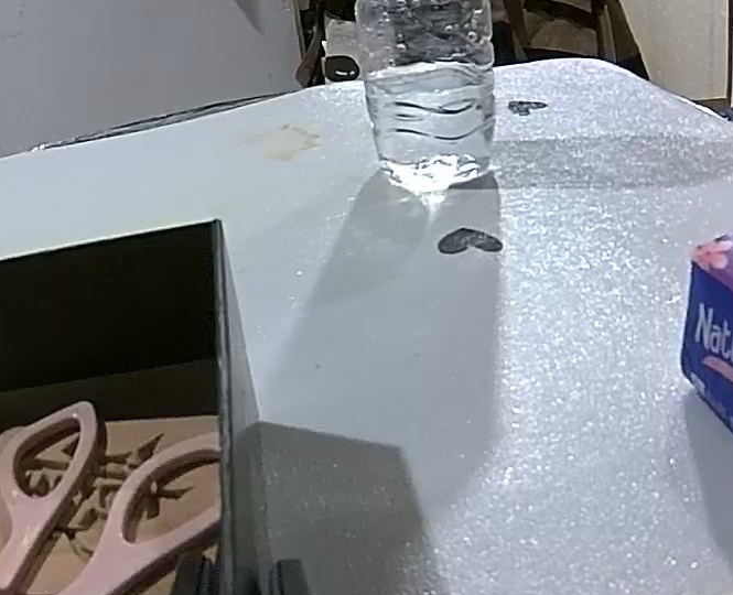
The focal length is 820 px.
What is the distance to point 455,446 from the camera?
232mm

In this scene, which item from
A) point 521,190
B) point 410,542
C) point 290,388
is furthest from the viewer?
point 521,190

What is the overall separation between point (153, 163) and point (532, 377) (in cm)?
29.4

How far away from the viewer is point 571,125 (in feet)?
1.524

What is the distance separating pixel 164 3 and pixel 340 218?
2.697 feet

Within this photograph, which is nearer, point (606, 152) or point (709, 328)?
point (709, 328)

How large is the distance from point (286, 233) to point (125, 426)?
17.1 cm

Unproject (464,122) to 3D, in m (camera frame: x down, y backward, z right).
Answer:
(-0.085, -0.391, 0.049)

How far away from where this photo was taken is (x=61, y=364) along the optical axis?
0.755ft

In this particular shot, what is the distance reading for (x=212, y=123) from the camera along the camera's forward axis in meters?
0.519

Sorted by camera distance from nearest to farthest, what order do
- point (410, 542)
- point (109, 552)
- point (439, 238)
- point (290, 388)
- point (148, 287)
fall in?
point (109, 552), point (410, 542), point (148, 287), point (290, 388), point (439, 238)

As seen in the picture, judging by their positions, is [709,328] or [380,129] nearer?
[709,328]

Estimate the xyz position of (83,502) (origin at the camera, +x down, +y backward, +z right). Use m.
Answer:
(0.050, -0.188, -0.069)

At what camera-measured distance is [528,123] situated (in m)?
0.471

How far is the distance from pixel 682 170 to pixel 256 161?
232mm

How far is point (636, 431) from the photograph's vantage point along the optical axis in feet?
0.759

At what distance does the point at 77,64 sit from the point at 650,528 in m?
1.061

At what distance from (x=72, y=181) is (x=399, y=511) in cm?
33.8

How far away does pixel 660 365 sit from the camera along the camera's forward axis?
0.258 meters

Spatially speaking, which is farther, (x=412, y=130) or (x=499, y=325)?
(x=412, y=130)

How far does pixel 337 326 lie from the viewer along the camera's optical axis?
11.64 inches

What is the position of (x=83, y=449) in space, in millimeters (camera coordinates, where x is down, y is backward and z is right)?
(39, -201, -73)

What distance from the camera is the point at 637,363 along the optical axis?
0.260 m
